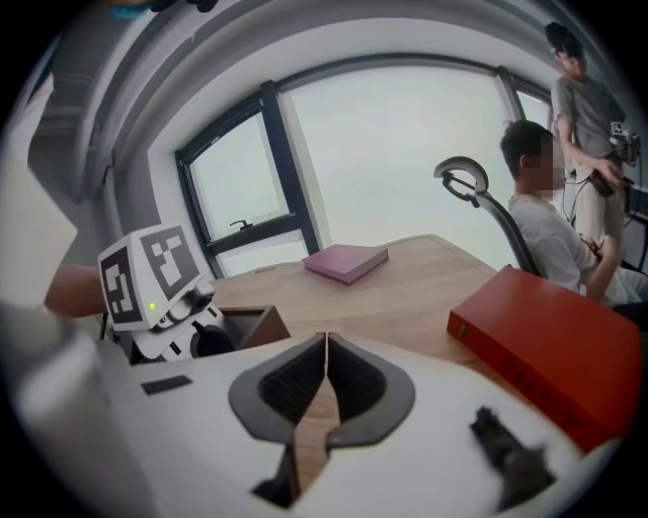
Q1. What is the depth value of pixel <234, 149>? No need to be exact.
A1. 83 cm

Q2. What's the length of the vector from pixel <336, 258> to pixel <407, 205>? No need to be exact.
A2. 69 cm

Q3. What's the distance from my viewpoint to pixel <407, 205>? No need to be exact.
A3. 84 cm

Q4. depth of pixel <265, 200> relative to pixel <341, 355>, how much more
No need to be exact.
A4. 88 cm

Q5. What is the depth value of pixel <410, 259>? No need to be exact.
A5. 38 cm

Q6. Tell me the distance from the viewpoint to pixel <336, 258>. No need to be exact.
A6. 45 cm

